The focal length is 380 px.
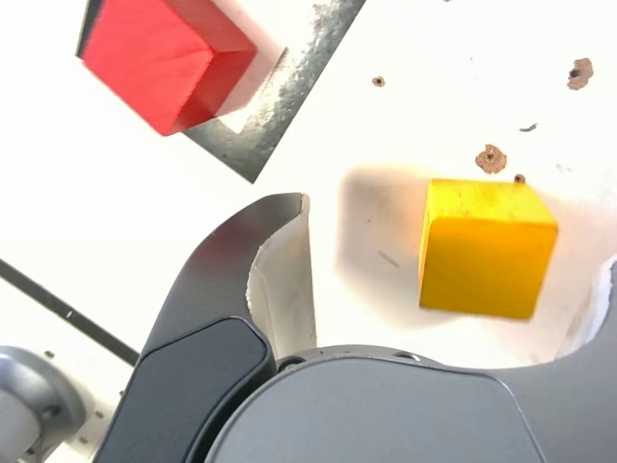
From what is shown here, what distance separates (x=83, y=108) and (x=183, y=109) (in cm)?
9.3

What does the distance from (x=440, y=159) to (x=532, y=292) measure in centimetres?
6.3

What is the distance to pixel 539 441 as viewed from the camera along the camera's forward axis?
0.159 feet

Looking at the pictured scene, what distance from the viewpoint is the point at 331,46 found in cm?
15.1

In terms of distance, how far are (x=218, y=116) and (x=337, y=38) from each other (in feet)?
0.212

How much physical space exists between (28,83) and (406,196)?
0.669ft

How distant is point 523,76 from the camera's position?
13.8 centimetres

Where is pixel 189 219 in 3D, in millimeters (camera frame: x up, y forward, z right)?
(7, 207, -64)

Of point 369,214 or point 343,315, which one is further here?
point 343,315

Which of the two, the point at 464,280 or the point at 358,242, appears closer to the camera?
the point at 464,280

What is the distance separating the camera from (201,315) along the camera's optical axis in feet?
0.248

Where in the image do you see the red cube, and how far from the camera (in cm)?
[163, 58], 12.9 cm

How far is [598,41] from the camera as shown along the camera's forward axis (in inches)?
5.04

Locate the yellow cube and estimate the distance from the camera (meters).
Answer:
(486, 248), 0.128 meters

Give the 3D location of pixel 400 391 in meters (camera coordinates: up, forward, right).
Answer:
(-0.024, 0.055, 0.014)

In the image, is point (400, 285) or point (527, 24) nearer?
point (527, 24)

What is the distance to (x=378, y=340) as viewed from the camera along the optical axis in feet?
0.687

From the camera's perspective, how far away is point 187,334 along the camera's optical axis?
72mm

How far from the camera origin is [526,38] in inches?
5.22
